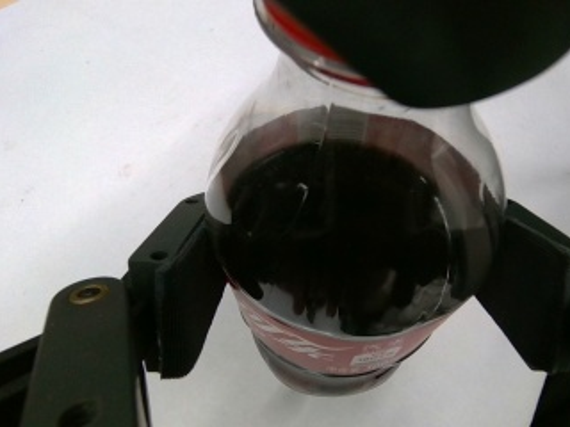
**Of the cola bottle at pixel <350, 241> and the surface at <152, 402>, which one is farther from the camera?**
surface at <152, 402>

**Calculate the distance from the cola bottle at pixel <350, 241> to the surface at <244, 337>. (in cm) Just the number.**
15.4

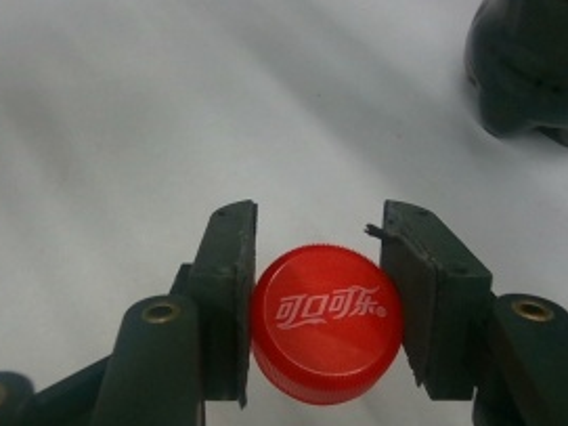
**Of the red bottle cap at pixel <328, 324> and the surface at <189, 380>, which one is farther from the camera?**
red bottle cap at pixel <328, 324>

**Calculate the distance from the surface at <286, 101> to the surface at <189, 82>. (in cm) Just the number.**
4.5

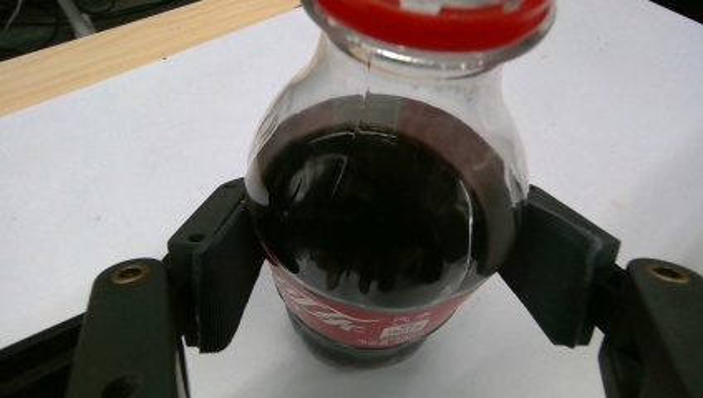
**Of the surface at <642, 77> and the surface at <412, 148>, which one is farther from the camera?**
surface at <642, 77>

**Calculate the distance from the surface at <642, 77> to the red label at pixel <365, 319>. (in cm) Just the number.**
30.3

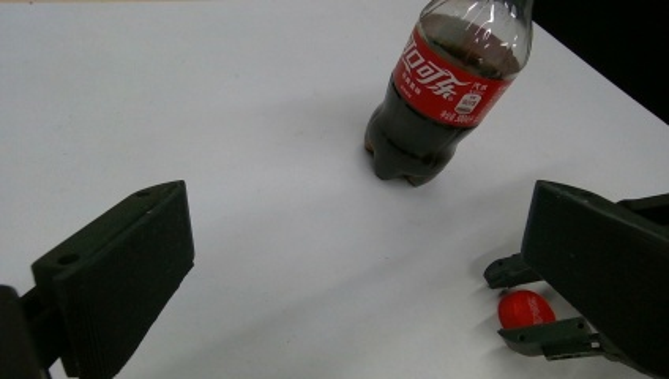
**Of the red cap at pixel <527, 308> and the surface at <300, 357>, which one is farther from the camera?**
red cap at pixel <527, 308>

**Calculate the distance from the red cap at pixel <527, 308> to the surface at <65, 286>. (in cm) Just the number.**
21.7

